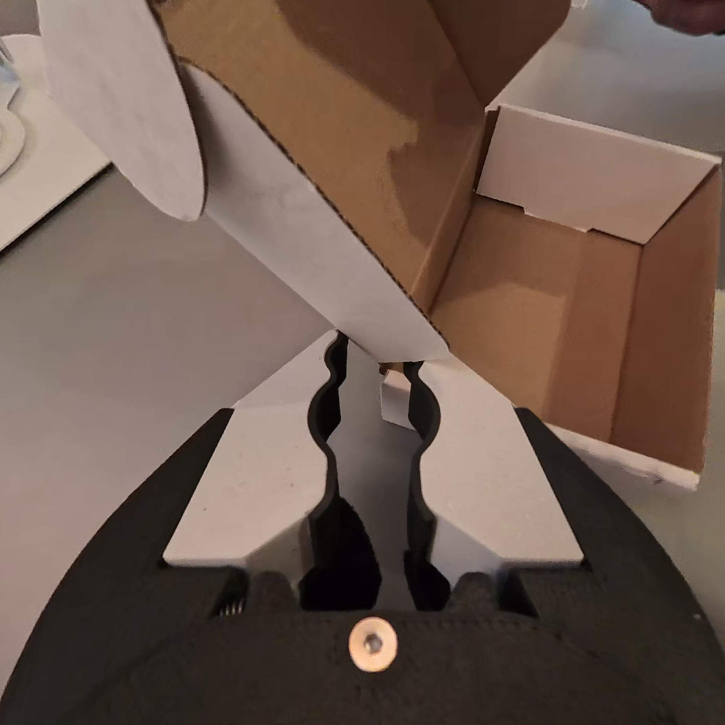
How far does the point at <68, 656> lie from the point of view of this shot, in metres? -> approximately 0.052 m
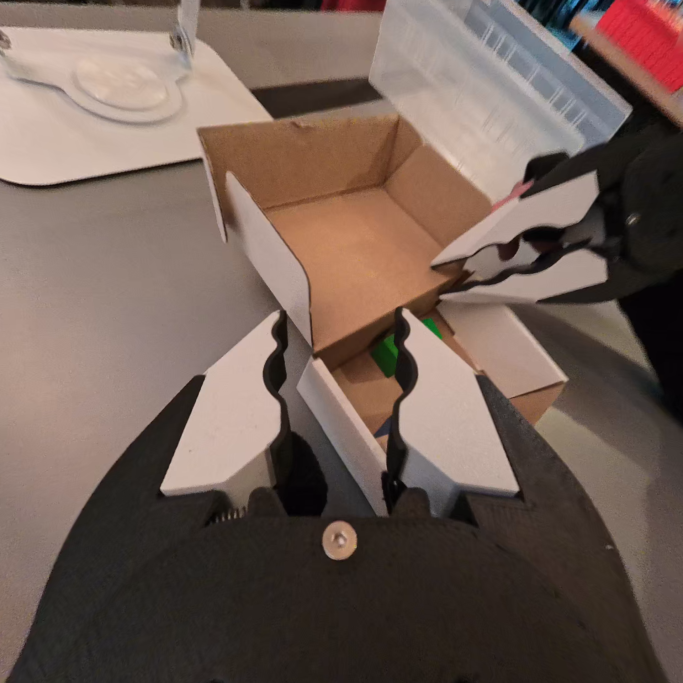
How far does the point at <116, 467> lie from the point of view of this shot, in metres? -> approximately 0.065 m
